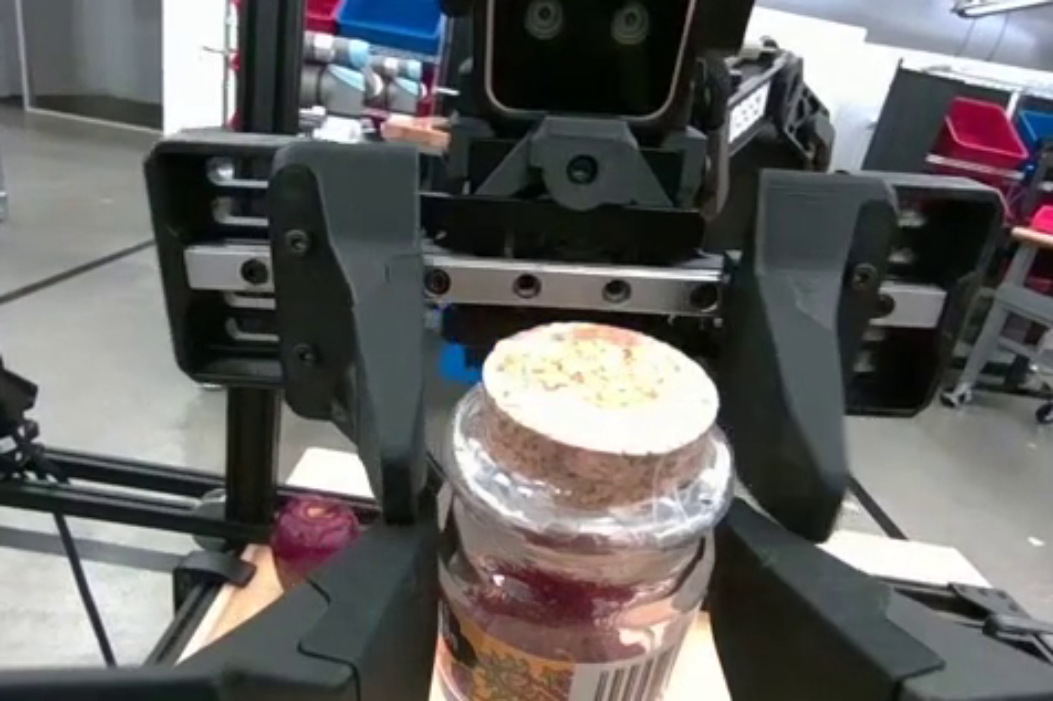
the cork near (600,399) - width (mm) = 29
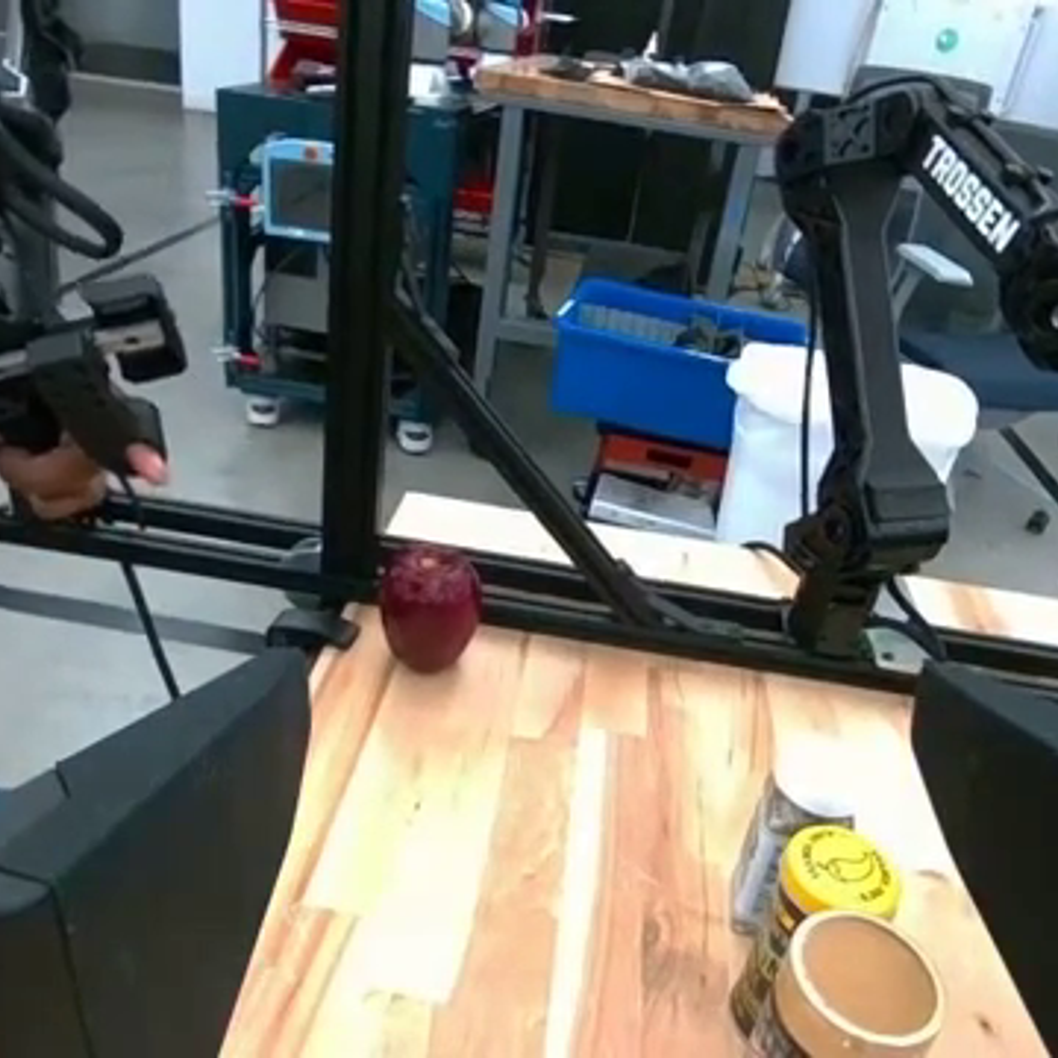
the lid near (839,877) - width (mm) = 49
